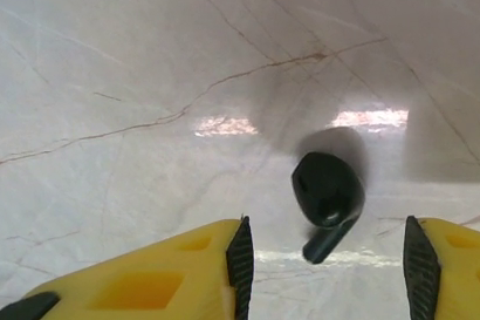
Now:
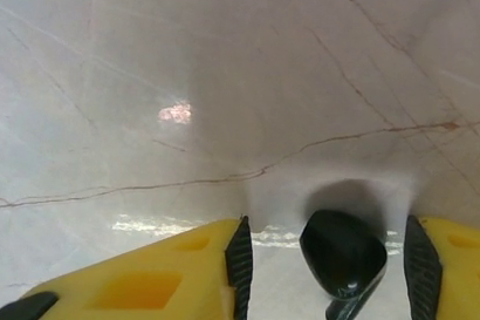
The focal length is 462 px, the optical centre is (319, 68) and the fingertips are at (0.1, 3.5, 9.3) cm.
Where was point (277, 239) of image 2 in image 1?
[205, 173]
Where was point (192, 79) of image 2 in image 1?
[114, 36]
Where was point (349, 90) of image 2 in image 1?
[233, 33]
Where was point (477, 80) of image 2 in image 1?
[329, 13]
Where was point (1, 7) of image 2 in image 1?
out of view
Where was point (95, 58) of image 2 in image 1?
[41, 26]
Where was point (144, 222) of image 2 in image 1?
[101, 168]
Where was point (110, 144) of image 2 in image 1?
[64, 100]
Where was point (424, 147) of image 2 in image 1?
[302, 77]
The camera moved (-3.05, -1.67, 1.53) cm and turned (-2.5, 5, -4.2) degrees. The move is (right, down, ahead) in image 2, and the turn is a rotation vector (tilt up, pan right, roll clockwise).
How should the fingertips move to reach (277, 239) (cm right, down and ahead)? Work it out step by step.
In image 1: (205, 173)
Lens distortion: small
Corrected for the turn = (205, 173) rotated by (2.5, -5, 4.2) degrees = (156, 144)
Parallax in x = 156 - 277 = -121 px
Pixels from centre = 156 - 319 = -163 px
Depth = (focal length * move right - pixels from centre * move ahead) / parallax = (462 * (-3.05) - (-163) * 1.53) / (-121) = (-1409.1 - (-249.39)) / (-121) = -1159.71 / (-121) = 9.6 cm
Right of the camera = (x - centre x) * depth / focal length = (277 - 319) * 9.6 / 462 = -0.9 cm
Down from the camera = (y - centre y) * depth / focal length = (239 - 68) * 9.6 / 462 = 3.6 cm
Offset = (right, down, depth) - fingertips = (-0.9, 3.6, 9.6) - (0.1, 3.5, 9.3) = (-1.0, 0.1, 0.3) cm
Would closing now pinch that exact spot? yes
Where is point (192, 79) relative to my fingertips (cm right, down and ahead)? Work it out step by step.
In image 1: (114, 36)
Lens distortion: small
Corrected for the turn = (114, 36) rotated by (2.5, -5, 4.2) degrees = (66, -3)
Parallax in x = 66 - 192 = -126 px
Pixels from centre = 66 - 319 = -253 px
Depth = (focal length * move right - pixels from centre * move ahead) / parallax = (462 * (-3.05) - (-253) * 1.53) / (-126) = (-1409.1 - (-387.09)) / (-126) = -1022.01 / (-126) = 8.1 cm
Right of the camera = (x - centre x) * depth / focal length = (192 - 319) * 8.1 / 462 = -2.2 cm
Down from the camera = (y - centre y) * depth / focal length = (79 - 68) * 8.1 / 462 = 0.2 cm
Offset = (right, down, depth) - fingertips = (-2.2, 0.2, 8.1) - (0.1, 3.5, 9.3) = (-2.3, -3.3, -1.2) cm
Would closing now pinch that exact spot? no
